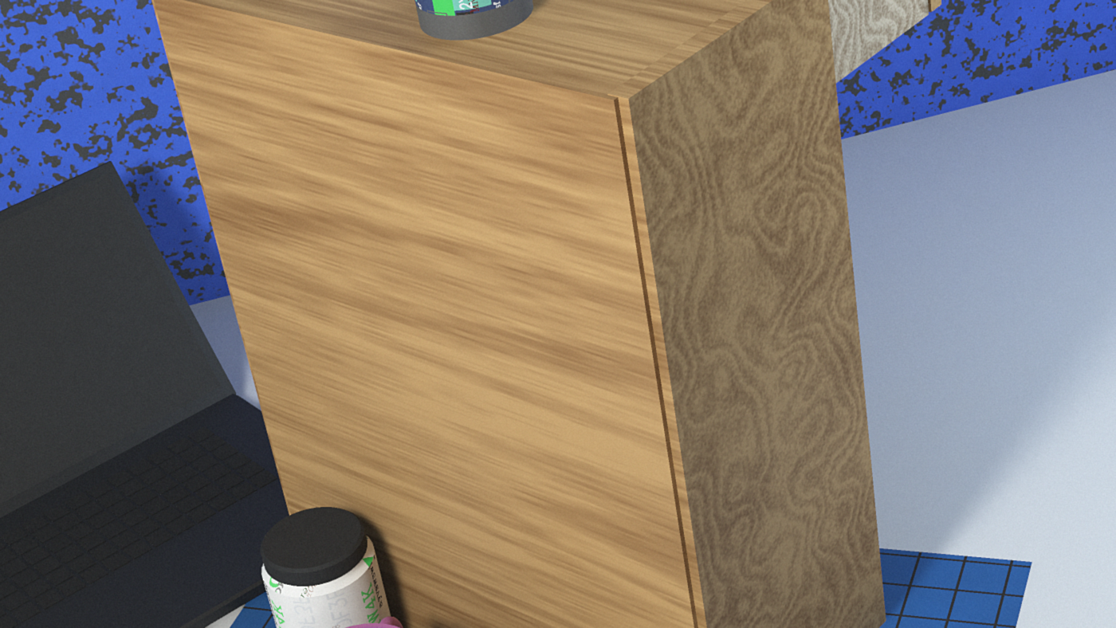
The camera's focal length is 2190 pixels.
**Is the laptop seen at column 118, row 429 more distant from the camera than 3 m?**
No

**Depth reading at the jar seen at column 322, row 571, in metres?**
Somewhere near 1.43 m.

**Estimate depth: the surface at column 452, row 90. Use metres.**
Roughly 1.20 m from the viewpoint.

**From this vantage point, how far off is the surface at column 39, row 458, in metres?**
1.73 m or so.

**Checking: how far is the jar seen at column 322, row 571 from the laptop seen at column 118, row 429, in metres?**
Best guess: 0.40 m.

